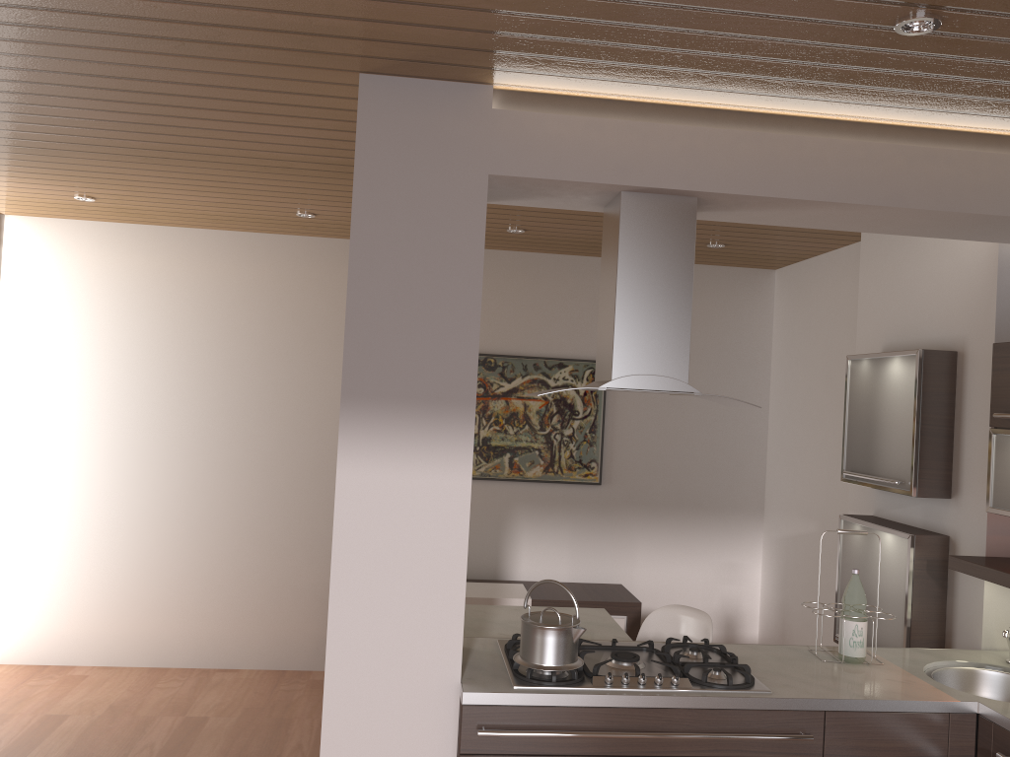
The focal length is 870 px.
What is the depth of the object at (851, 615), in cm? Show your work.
Opposite edges: (856, 569), (851, 662)
Physical size: about 32.7 cm
Apparent size = sqrt((856 - 851)^2 + (662 - 569)^2) = 93 px
Depth = focal length * physical size / apparent size = 870 * 32.7 / 93 = 305.9 cm
